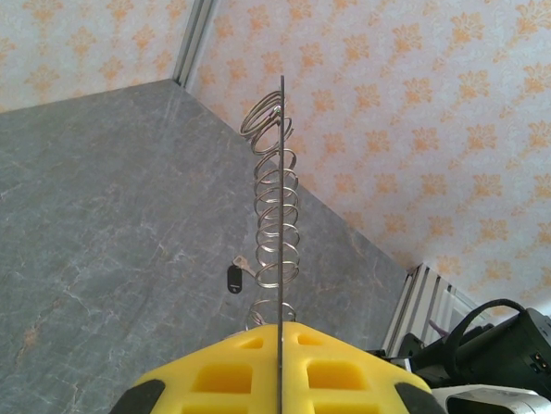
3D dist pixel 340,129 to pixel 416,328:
42.1 centimetres
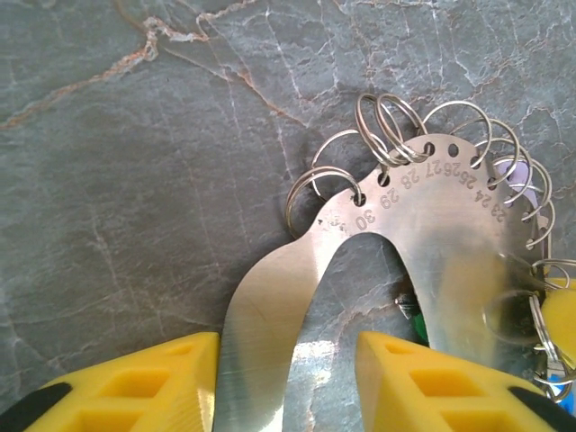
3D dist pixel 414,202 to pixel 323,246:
3.2 centimetres
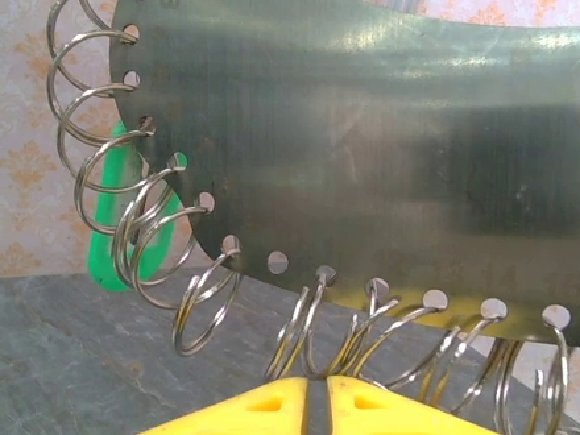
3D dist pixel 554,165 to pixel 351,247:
4.8 centimetres
